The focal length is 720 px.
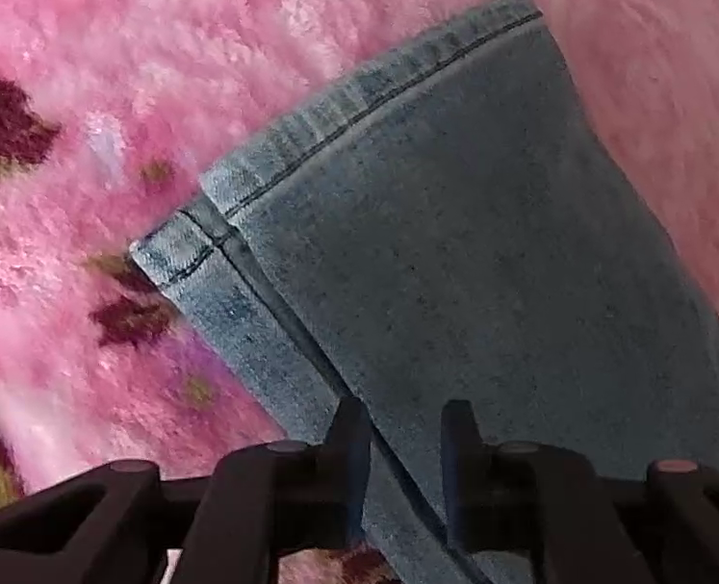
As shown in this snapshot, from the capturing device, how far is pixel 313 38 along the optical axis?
0.22 metres

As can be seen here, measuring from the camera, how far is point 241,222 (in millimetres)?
192

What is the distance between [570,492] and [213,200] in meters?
0.13

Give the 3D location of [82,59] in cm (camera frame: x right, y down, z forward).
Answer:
(-7.7, -6.2, 17.9)

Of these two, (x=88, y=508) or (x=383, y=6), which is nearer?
(x=88, y=508)

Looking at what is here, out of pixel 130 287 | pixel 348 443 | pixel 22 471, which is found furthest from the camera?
pixel 130 287

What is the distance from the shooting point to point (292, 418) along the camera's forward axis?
0.19m

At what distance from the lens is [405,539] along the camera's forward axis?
19.9 cm

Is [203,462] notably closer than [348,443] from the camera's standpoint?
No

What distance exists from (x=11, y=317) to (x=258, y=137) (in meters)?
0.09

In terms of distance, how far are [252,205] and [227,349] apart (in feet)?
0.13

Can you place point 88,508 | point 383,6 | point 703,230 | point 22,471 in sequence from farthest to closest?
point 703,230 → point 383,6 → point 22,471 → point 88,508

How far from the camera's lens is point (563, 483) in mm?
92

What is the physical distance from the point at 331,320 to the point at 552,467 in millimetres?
109

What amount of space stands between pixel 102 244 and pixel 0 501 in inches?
2.72

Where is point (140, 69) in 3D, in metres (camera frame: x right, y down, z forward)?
(-0.062, -0.061, 0.189)

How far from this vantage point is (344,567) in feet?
0.62

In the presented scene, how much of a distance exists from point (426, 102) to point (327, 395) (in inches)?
4.07

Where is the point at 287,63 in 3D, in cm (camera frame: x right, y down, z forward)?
(-2.3, -7.2, 21.8)

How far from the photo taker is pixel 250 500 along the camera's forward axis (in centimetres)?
8.9

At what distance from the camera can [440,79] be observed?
23.8 centimetres

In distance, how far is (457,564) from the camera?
205mm

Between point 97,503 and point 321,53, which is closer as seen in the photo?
point 97,503
